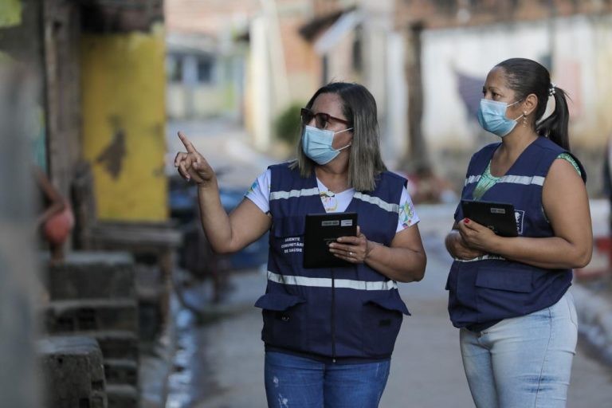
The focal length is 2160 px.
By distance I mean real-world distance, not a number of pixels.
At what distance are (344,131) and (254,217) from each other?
485 millimetres

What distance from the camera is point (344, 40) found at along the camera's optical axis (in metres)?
64.0

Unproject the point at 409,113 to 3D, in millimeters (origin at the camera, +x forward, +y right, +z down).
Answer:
(46250, 2208, -1935)

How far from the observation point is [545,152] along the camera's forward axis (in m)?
7.98

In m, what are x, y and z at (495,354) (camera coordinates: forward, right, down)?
(7.95, 0.70, 0.55)

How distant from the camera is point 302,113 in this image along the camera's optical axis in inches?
324

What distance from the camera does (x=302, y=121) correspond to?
8320 mm

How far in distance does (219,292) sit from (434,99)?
27.4 meters

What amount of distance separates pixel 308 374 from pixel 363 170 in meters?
0.80

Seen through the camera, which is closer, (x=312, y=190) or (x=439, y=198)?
(x=312, y=190)

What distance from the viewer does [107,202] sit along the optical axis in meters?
20.3

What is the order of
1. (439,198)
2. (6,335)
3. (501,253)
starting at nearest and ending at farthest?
(6,335)
(501,253)
(439,198)

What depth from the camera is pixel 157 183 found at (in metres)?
20.4

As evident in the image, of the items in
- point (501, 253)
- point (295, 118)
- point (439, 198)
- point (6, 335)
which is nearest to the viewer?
point (6, 335)

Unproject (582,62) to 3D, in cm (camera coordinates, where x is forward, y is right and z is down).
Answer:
(4472, 573, -293)

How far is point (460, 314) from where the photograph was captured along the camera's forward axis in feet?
26.8

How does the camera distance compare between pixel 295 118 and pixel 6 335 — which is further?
pixel 295 118

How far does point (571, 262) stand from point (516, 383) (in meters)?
0.48

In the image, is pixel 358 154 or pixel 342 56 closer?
pixel 358 154

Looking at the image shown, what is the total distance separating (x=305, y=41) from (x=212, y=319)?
4981 cm

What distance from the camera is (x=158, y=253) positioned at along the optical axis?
18422 millimetres

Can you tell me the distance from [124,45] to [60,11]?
3274mm

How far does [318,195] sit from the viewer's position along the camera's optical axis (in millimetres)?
8156
